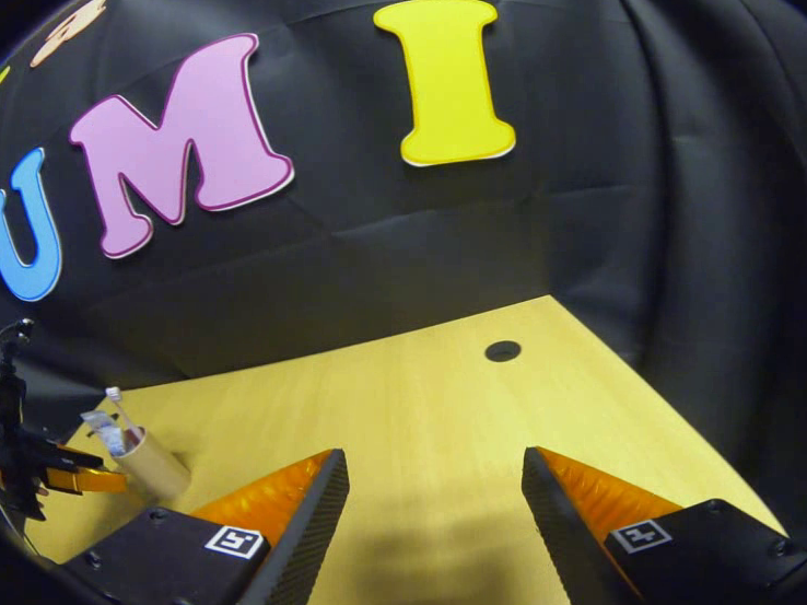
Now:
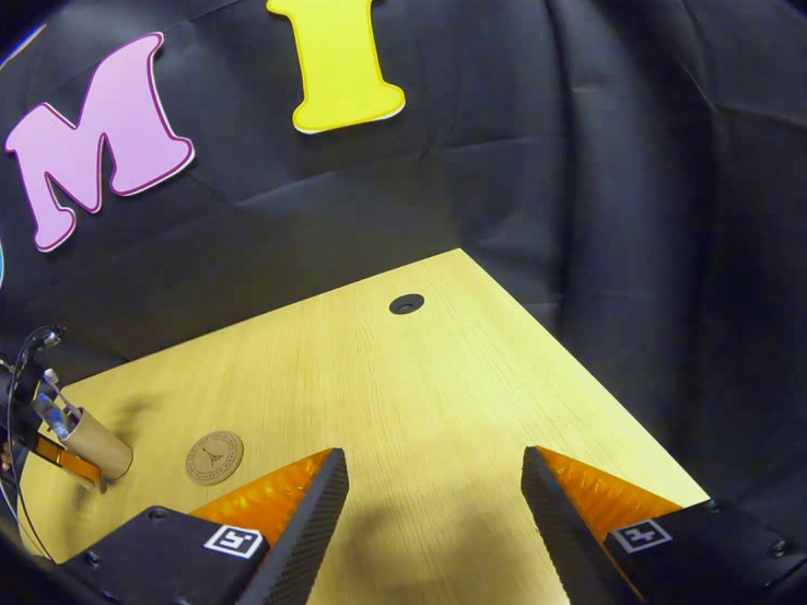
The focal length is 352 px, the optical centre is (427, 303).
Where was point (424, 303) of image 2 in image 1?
[522, 352]
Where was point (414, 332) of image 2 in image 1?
[512, 380]
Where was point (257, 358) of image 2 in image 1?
[343, 393]
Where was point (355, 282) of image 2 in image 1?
[445, 323]
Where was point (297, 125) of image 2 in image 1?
[406, 156]
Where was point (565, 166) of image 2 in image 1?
[660, 217]
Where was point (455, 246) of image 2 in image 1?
[545, 293]
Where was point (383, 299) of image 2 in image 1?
[477, 343]
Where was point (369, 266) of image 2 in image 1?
[459, 308]
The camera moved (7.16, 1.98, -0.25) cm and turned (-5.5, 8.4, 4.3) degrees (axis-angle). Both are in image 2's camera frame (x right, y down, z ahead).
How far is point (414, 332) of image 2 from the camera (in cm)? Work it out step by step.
Match in image 1: (512, 380)
Lens distortion: too large to triangulate
Depth by eye ≈ 46.2 cm
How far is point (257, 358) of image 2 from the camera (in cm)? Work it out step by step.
Match in image 1: (343, 393)
Lens distortion: too large to triangulate
Depth by eye ≈ 48.5 cm
